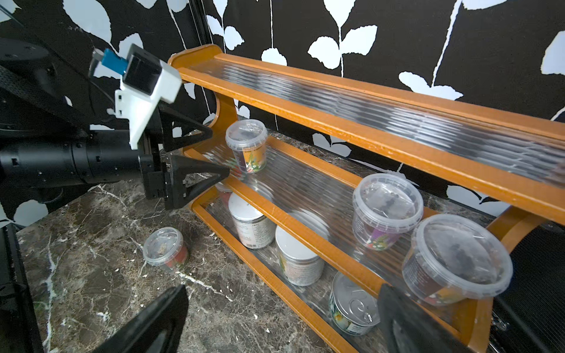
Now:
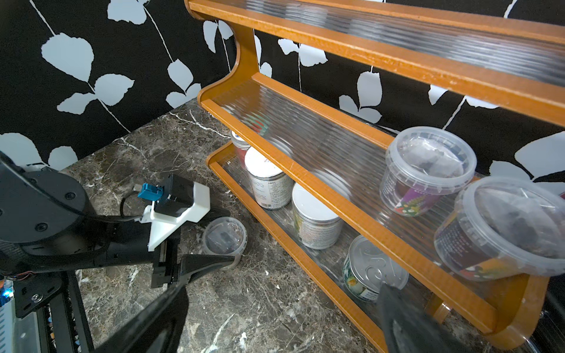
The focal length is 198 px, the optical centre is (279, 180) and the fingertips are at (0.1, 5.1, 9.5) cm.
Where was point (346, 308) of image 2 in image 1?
[335, 344]
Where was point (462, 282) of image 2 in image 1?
[428, 308]
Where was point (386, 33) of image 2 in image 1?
[340, 104]
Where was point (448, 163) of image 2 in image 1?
[402, 204]
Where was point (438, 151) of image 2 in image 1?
[393, 194]
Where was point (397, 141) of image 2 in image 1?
[360, 186]
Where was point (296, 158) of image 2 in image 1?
[276, 202]
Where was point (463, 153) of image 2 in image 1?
[413, 194]
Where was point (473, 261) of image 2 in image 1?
[432, 289]
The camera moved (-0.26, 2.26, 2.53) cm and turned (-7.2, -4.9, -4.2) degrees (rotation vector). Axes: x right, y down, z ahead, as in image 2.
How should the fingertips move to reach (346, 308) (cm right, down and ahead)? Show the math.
Same point in image 1: (335, 344)
Lens distortion: small
With the camera's turn undone = (335, 344) rotated by (7.2, 4.9, 4.2) degrees = (337, 313)
Shift in x = 337 − 346 = -9 px, too small to triangulate
Depth by eye ≈ 28.2 cm
Right of the camera ≈ 9.5 cm
Down from the camera ≈ 17.0 cm
Offset = (right, down, depth) − fingertips = (9.5, 17.0, 28.2) − (0.1, 5.1, 9.5) = (9.4, 11.9, 18.7) cm
Between the fingers? no
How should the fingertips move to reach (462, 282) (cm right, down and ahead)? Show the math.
Same point in image 1: (428, 308)
Lens distortion: small, but non-square pixels can throw off triangulation
Depth by eye ≈ 17.5 cm
Right of the camera ≈ 16.2 cm
Down from the camera ≈ 8.4 cm
Offset = (right, down, depth) − fingertips = (16.2, 8.4, 17.5) − (0.1, 5.1, 9.5) = (16.1, 3.3, 8.0) cm
Between the fingers? no
